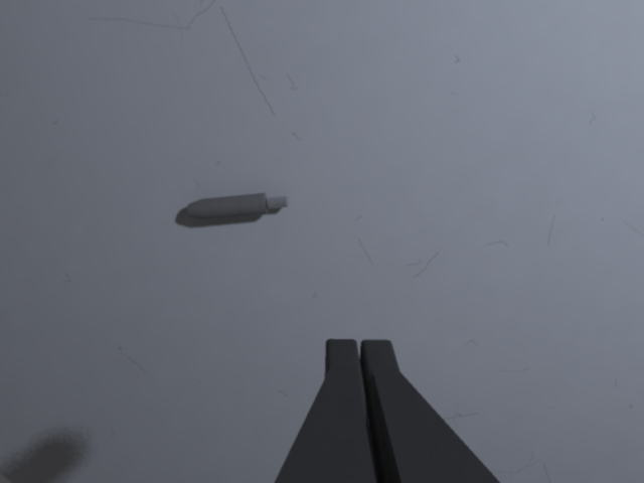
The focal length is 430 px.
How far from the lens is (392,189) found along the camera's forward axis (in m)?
0.217

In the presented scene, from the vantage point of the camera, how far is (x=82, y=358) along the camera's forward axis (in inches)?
9.71

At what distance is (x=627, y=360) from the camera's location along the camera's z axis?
9.85 inches

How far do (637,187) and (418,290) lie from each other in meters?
0.121

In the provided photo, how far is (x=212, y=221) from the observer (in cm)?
22.1

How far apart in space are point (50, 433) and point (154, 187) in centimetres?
17.4

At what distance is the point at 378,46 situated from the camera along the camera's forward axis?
195mm

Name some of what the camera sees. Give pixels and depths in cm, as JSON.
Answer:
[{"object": "plug", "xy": [234, 206], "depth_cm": 20.8}]

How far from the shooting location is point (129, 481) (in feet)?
0.906

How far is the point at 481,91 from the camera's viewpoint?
20.2 centimetres

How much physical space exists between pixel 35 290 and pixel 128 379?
7.1 centimetres

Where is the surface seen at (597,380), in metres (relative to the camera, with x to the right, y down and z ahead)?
(0.163, 0.083, 0.254)

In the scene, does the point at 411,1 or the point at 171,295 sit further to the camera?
the point at 171,295

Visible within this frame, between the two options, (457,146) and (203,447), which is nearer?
(457,146)

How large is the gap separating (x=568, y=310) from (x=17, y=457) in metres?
0.344

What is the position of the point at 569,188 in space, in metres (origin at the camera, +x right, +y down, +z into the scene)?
(0.125, -0.027, 0.217)

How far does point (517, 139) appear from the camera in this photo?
0.209m

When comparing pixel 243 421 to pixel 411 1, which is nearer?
pixel 411 1
